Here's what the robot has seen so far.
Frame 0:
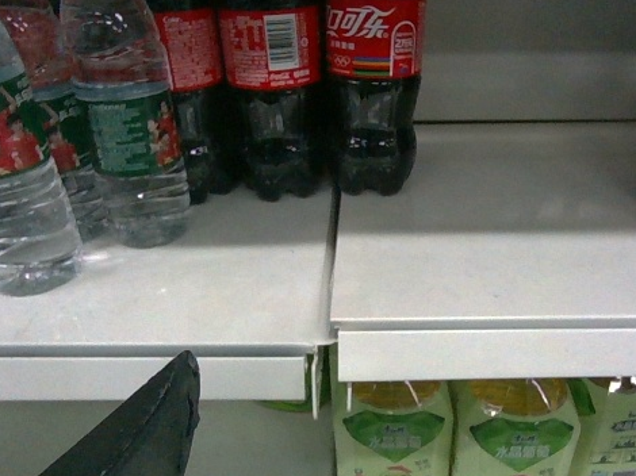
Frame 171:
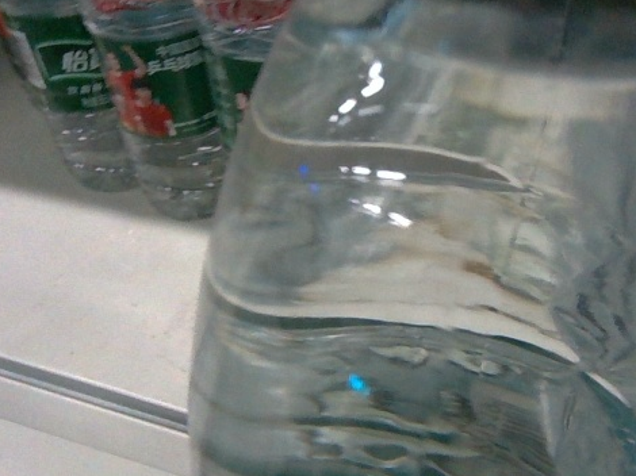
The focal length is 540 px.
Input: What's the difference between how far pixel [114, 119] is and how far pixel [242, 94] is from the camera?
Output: Just about 7.5cm.
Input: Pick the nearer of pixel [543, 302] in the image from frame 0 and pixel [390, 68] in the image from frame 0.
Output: Pixel [543, 302] in the image from frame 0, by the look of it.
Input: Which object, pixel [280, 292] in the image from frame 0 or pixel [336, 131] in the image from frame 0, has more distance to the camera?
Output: Pixel [336, 131] in the image from frame 0 is the more distant one.
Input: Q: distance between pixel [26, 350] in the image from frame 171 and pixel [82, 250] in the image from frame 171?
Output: That's roughly 7.1cm.
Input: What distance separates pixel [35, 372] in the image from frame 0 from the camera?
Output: The depth is 33.9cm.
